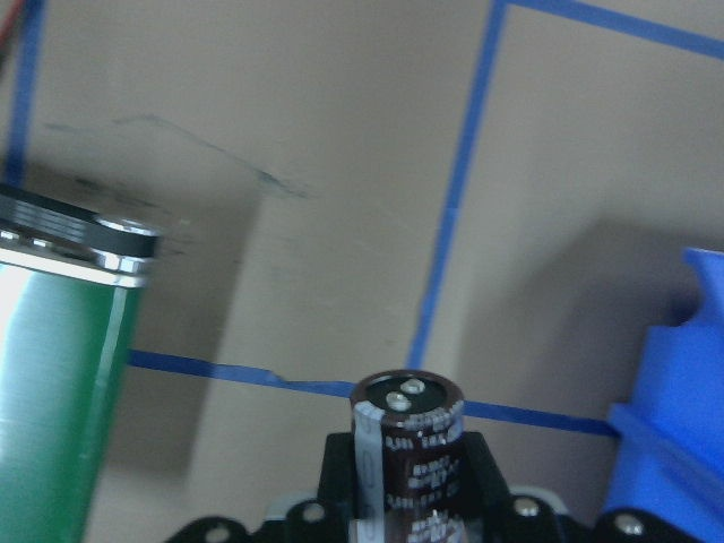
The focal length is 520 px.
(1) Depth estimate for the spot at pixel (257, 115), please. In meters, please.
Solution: 0.276 meters
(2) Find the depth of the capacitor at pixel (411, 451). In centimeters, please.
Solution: 12.5 centimeters
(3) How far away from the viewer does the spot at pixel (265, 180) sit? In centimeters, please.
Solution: 28.2 centimeters
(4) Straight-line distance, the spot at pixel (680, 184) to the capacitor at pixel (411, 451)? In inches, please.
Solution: 10.5 inches
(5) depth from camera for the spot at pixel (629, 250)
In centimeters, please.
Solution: 31.0 centimeters
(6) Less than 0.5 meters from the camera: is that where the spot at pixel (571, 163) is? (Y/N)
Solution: Y
